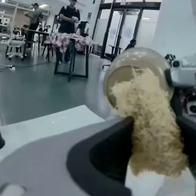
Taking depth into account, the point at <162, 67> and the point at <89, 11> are 664 cm apart.
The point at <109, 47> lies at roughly 508 cm from the camera.
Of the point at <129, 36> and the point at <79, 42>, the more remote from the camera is the point at <129, 36>.
